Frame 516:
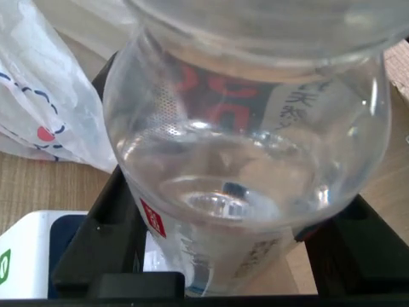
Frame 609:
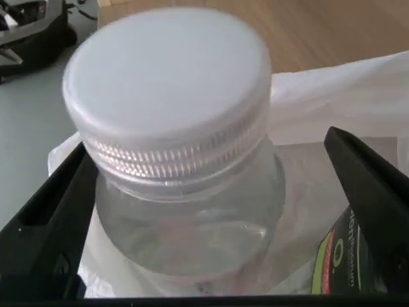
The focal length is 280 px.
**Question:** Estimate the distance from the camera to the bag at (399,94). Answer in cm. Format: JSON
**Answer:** {"estimate_cm": 20}

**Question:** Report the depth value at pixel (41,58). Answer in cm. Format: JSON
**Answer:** {"estimate_cm": 156}

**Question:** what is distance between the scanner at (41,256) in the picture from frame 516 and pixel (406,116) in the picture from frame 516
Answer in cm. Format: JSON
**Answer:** {"estimate_cm": 30}

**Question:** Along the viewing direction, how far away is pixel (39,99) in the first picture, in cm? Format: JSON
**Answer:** {"estimate_cm": 18}

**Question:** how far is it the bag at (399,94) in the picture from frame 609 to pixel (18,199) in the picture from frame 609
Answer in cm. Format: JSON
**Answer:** {"estimate_cm": 129}

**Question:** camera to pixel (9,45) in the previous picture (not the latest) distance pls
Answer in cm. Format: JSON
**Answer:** {"estimate_cm": 19}

